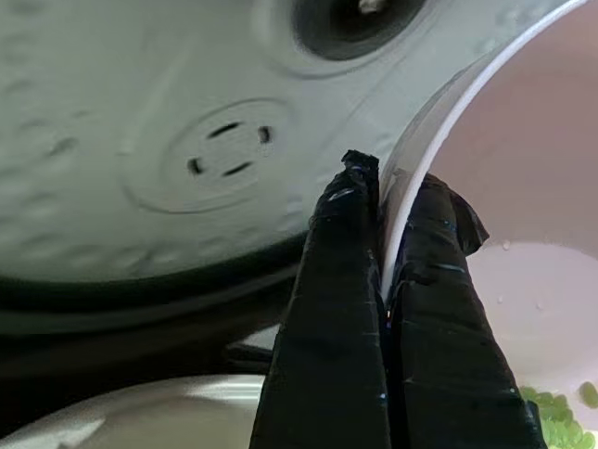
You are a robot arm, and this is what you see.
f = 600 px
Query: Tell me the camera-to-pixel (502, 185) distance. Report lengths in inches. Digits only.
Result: 6.6
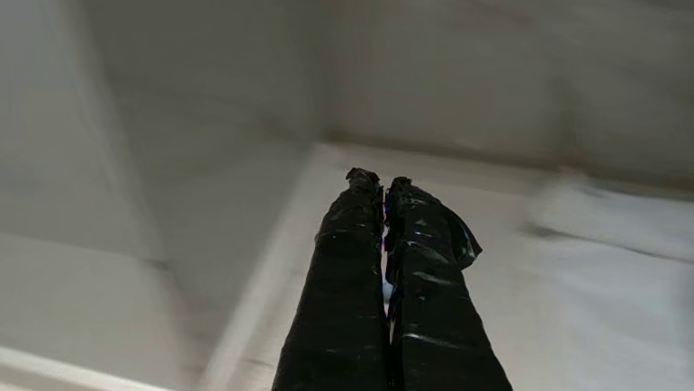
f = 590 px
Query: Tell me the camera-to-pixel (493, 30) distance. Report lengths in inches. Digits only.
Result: 25.4
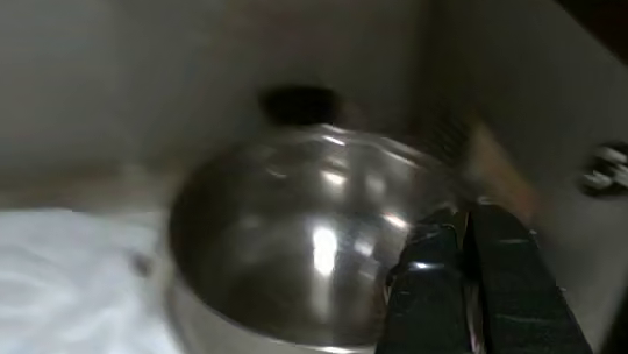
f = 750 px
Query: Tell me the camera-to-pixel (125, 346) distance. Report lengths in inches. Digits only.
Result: 23.2
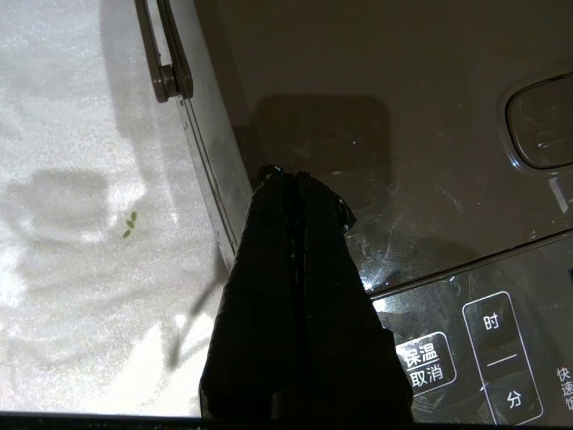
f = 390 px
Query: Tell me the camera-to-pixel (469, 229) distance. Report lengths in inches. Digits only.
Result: 6.6
